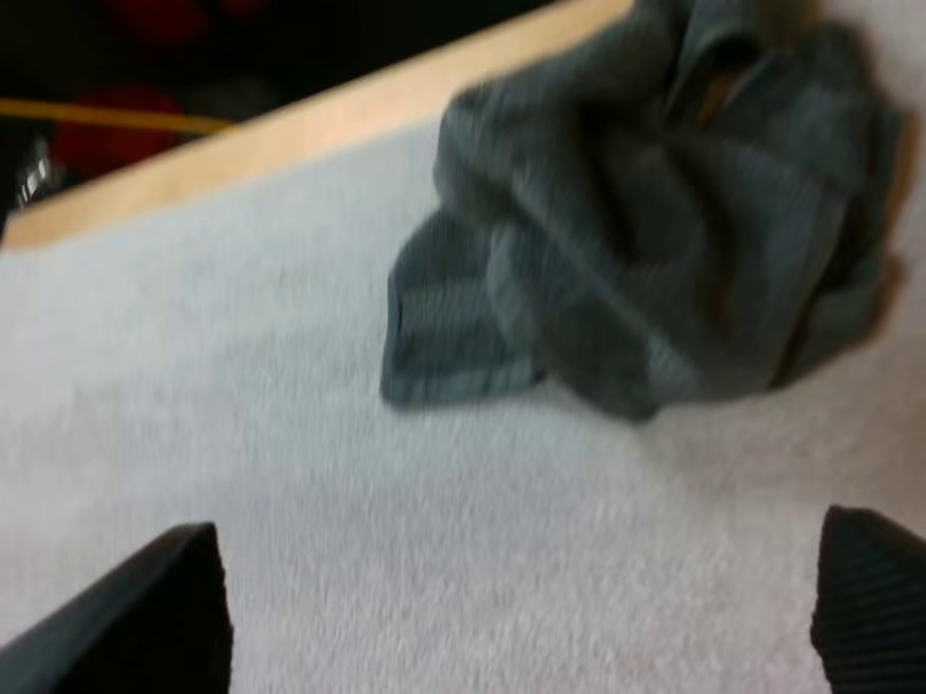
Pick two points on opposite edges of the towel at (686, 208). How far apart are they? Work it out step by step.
Real size: about 20.8 cm
Edge pixels: (439, 195), (885, 220)
Size in pixels = sqrt((885 - 439)^2 + (220 - 195)^2) = 447 px
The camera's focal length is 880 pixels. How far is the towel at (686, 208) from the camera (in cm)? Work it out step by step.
Depth = focal length * real size / size in pixels = 880 * 20.8 / 447 = 40.9 cm
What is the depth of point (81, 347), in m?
0.71
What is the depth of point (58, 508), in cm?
64.1
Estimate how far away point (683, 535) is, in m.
0.39
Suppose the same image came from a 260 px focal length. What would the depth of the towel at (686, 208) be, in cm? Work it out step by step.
Depth = focal length * real size / size in pixels = 260 * 20.8 / 447 = 12.1 cm
